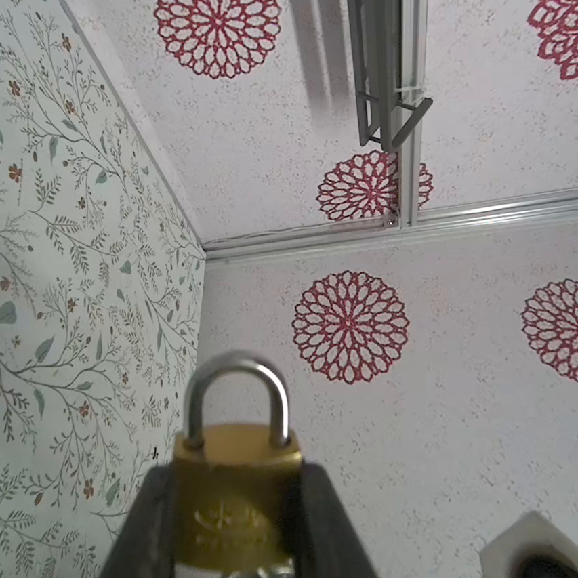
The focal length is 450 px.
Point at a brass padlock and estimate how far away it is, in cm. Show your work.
Pixel: (235, 464)
Edge pixels: (174, 455), (299, 468)
Size in pixels = sqrt((299 - 174)^2 + (468 - 455)^2) = 126 px
Real size: about 2.2 cm
Depth = focal length * real size / size in pixels = 450 * 2.2 / 126 = 7.9 cm
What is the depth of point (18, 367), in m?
0.410
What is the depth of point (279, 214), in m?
0.916
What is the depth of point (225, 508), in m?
0.075
